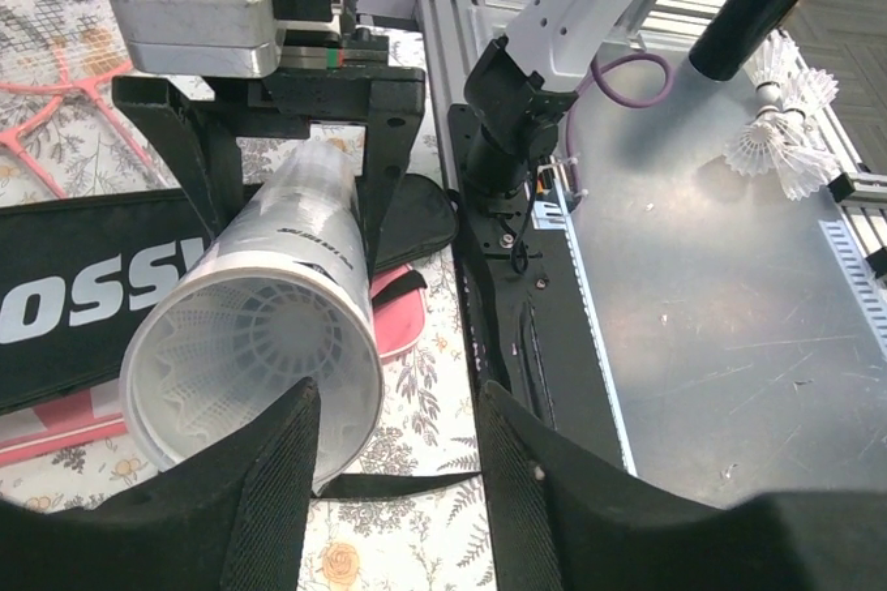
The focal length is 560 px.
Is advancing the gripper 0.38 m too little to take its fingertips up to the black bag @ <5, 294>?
Nope.
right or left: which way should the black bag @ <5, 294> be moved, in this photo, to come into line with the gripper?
right
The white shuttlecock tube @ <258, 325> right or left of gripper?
left
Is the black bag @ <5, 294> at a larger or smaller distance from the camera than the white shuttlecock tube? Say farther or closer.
farther
